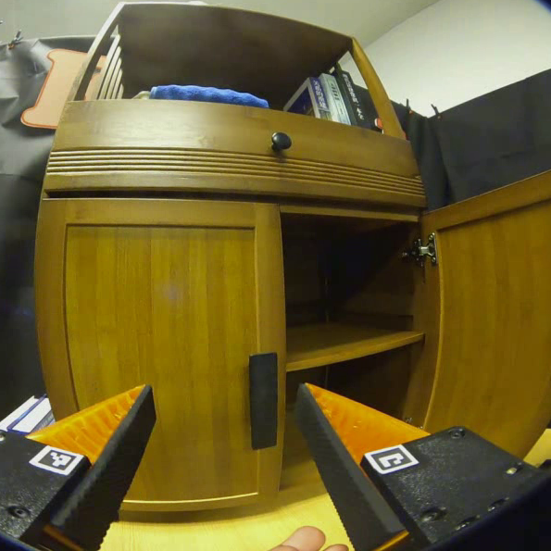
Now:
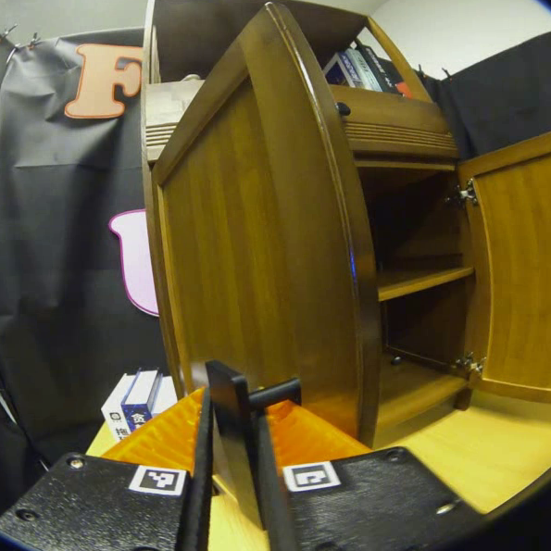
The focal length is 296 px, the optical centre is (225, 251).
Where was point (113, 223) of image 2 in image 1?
hidden
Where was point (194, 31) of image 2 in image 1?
[163, 45]
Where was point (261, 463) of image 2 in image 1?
on the gripper
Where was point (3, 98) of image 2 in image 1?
out of view
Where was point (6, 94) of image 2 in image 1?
out of view
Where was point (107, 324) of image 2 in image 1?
[28, 343]
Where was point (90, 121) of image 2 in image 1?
[42, 131]
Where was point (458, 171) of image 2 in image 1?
[422, 223]
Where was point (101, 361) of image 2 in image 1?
[22, 377]
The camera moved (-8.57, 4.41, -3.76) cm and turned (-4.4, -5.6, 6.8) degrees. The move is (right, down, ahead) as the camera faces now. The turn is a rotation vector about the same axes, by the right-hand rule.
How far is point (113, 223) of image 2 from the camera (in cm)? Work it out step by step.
Match in image 1: hidden, so can't triangulate
Estimated depth ≈ 63.0 cm
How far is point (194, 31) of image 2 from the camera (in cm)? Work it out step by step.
Match in image 1: (163, 45)
Lens distortion: too large to triangulate
Estimated depth ≈ 54.3 cm
